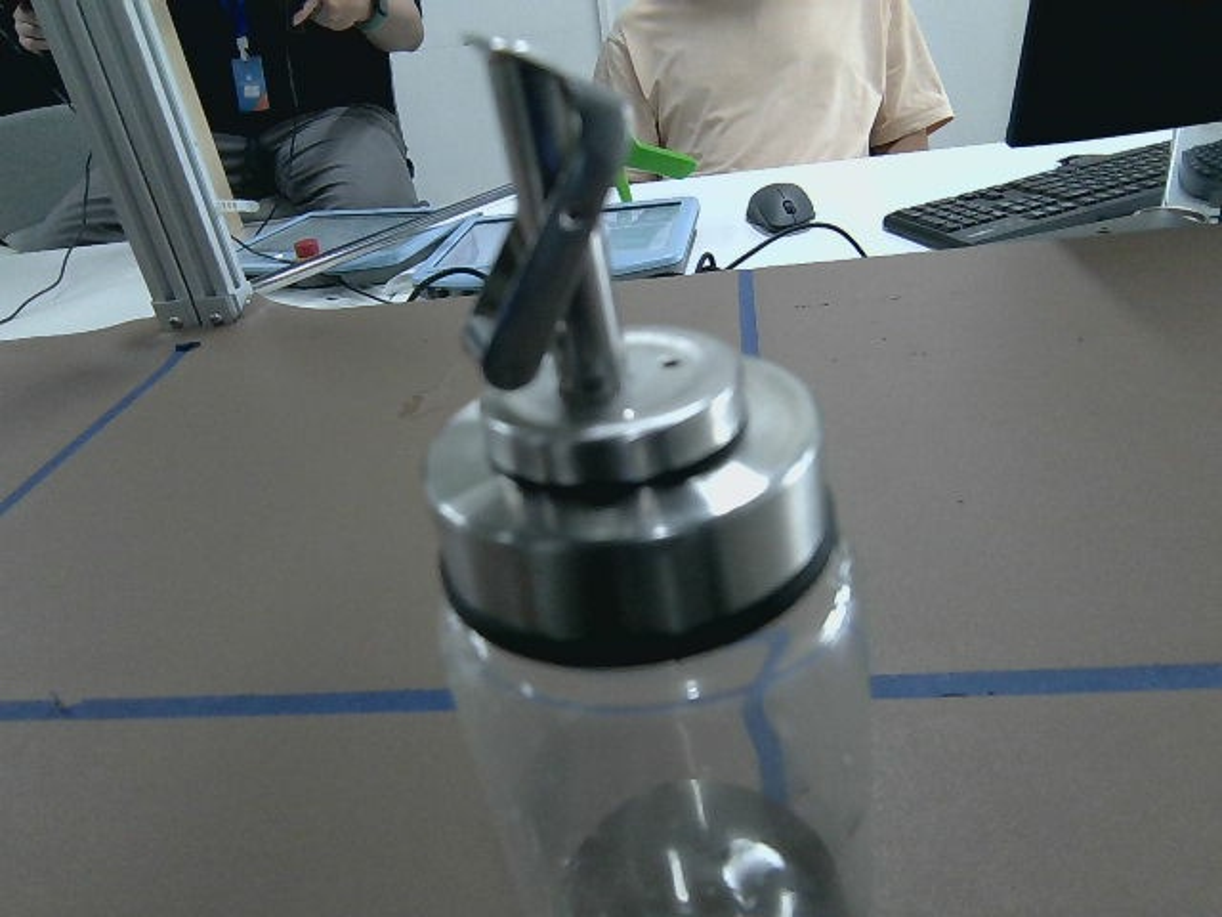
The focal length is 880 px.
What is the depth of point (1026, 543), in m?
0.335
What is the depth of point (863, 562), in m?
0.339
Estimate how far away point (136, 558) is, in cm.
40.7
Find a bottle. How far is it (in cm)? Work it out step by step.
Location: (655, 640)
Edges: (431, 504), (819, 466)
Size in the image = √((819 − 431)² + (504 − 466)²) = 390 px
Real size ≈ 4.9 cm
Depth = focal length × real size / size in the image = 880 × 4.9 / 390 = 11.1 cm
